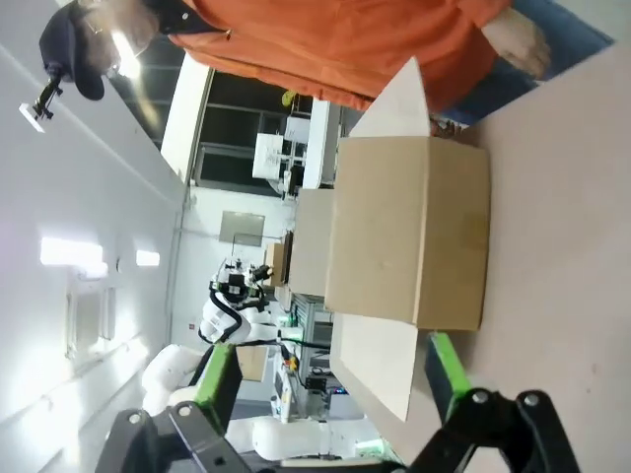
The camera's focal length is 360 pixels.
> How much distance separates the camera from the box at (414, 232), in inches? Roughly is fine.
17 inches
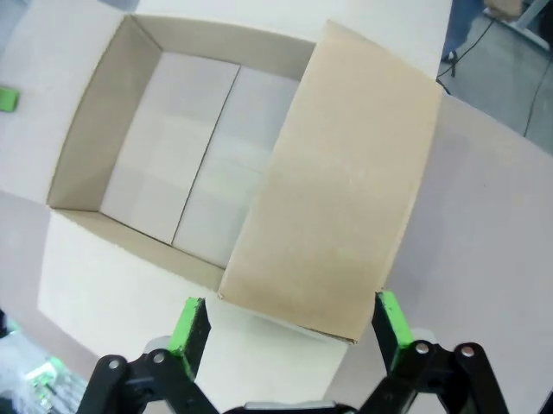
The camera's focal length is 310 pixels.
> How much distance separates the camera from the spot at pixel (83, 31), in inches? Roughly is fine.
10 inches
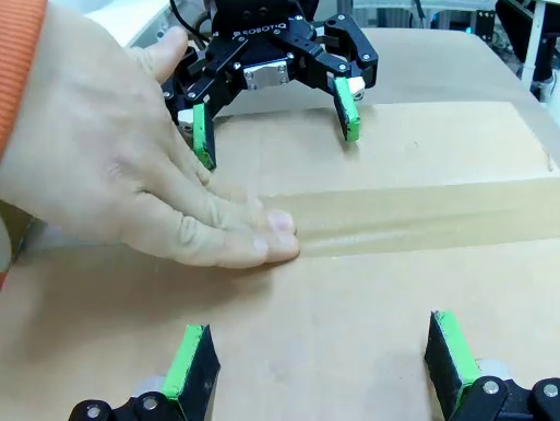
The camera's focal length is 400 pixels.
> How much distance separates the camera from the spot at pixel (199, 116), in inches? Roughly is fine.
9 inches
